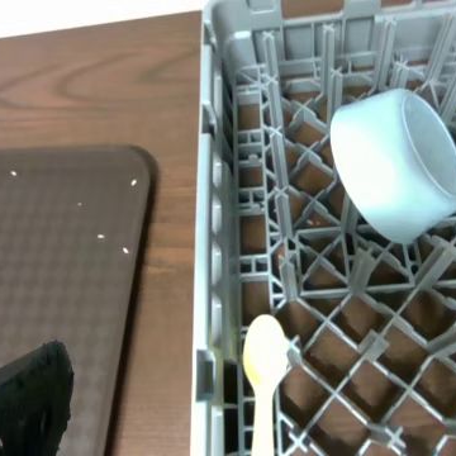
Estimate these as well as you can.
Distance, please: fingertips to the brown tray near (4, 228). Answer: 41.2 centimetres
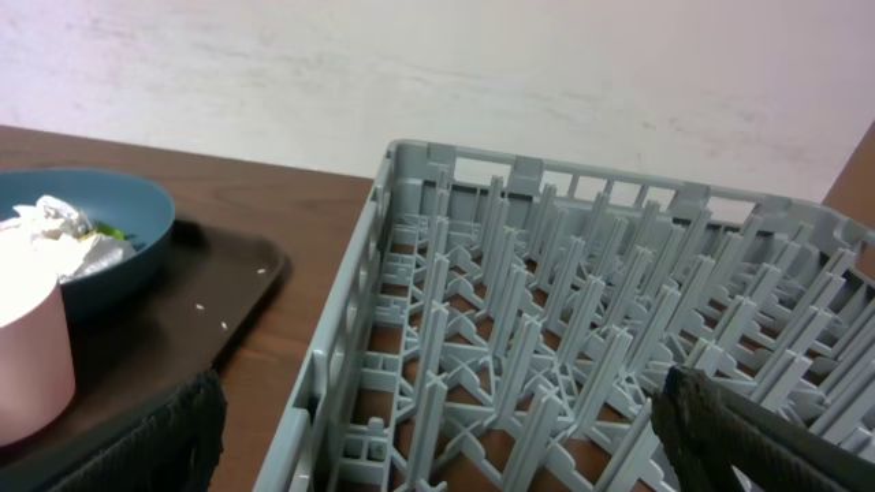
Distance, please: fingertips to the brown tray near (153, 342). Answer: 29.6 centimetres
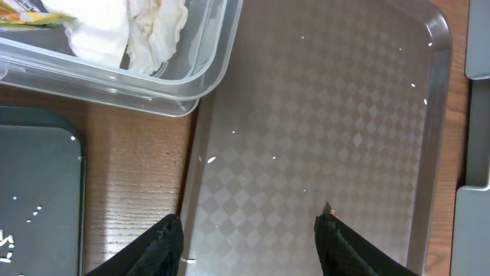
Distance, please: fingertips to the brown tray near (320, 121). Answer: 17.7 centimetres
